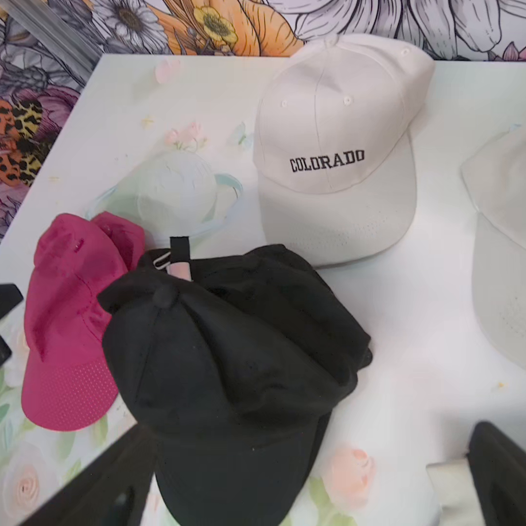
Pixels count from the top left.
Which way and how far, horizontally and vertically, to line the fingers up with the fabric at (x=340, y=104)? Roughly is fine.

Right 24 millimeters, then up 65 millimeters

Does the ray from the fingers go within 30 millimeters of the cream brim at (x=337, y=227)? Write 1 for yes and 0 for no.

0

How far should you strafe to line up with the black cap at (x=237, y=351)? Roughly is fine.

Left 49 millimeters

Is the fingertip distance to the pink cap at (x=85, y=252) shorter than 700 millimeters? Write 1 for yes and 0 for no.

1

How far does the arm still need to advance before the fingertips are even with the fabric at (x=340, y=104)? Roughly is fine.

255 millimeters

